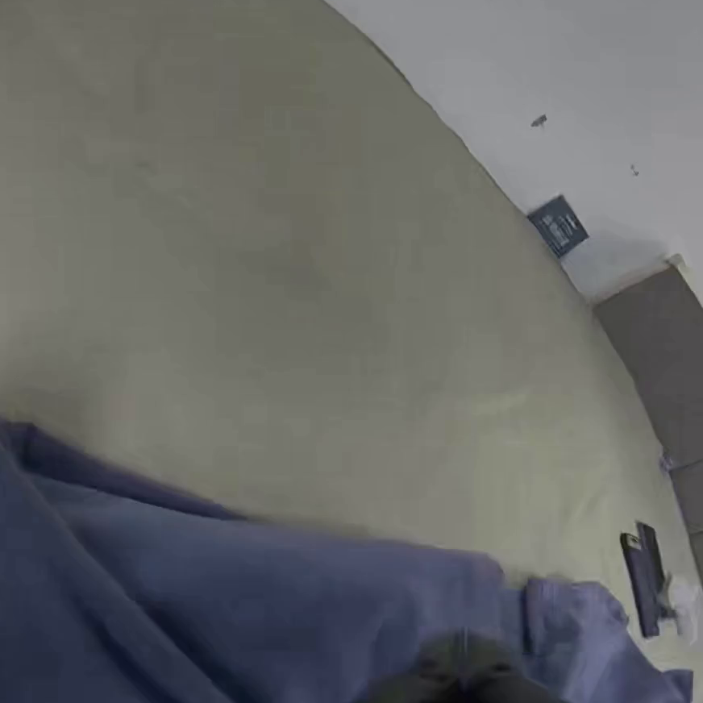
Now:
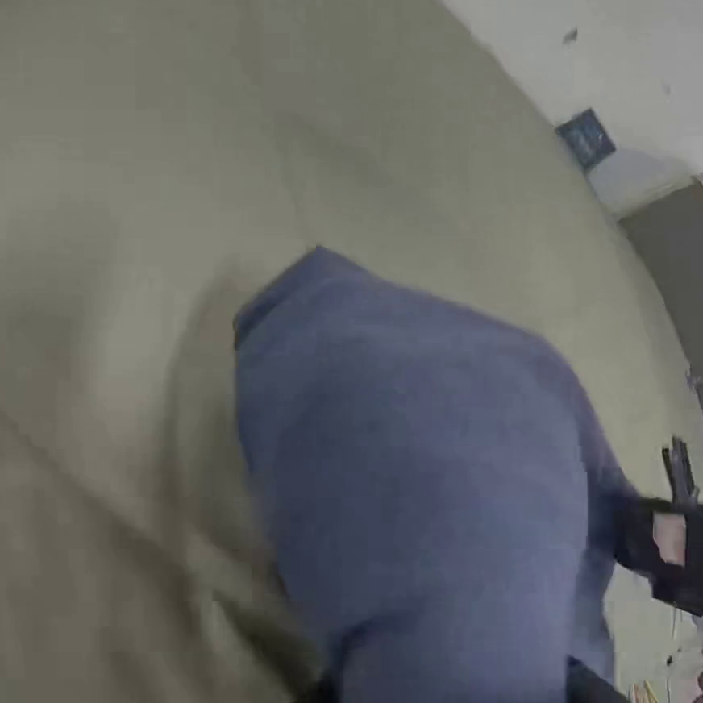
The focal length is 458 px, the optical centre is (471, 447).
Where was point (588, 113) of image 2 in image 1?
[558, 199]
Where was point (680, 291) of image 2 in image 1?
[653, 375]
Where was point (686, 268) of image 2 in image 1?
[658, 351]
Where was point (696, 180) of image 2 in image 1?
[670, 264]
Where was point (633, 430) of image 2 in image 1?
[574, 512]
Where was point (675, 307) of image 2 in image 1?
[647, 392]
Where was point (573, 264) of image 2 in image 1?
[509, 335]
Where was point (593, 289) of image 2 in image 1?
[536, 363]
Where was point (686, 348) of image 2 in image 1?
[659, 433]
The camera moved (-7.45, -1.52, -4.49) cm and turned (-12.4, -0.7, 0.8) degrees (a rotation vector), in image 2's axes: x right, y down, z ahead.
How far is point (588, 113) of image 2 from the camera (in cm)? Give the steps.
Match in image 1: (558, 199)
Lens distortion: too large to triangulate
Depth: about 99.1 cm
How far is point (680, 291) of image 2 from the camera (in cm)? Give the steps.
Match in image 1: (653, 375)
Lens distortion: too large to triangulate
Depth: about 109.2 cm
